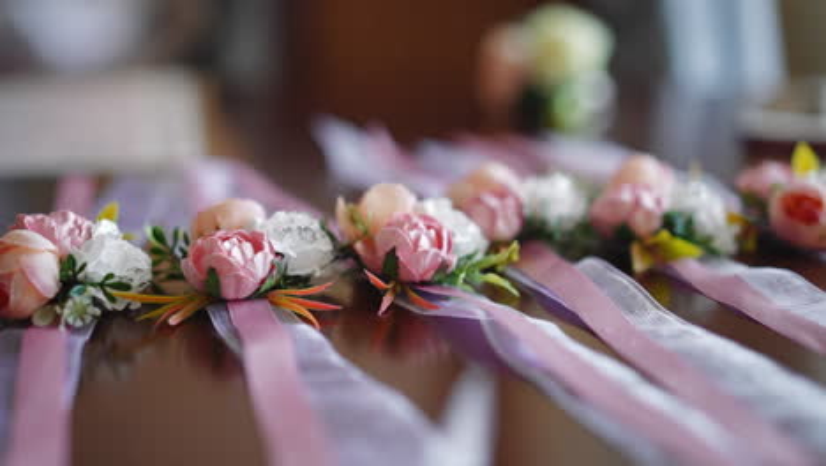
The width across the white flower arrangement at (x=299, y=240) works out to 0.029 m.
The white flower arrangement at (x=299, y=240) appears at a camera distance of 0.506 m.
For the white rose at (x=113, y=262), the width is 0.027 m.
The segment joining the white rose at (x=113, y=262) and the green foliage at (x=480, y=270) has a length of 0.149 m.
